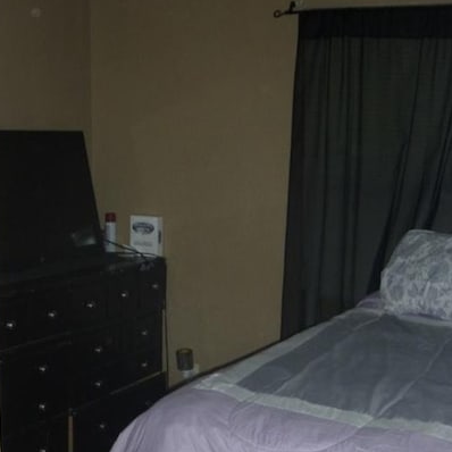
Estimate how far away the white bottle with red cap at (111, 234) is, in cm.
450.0
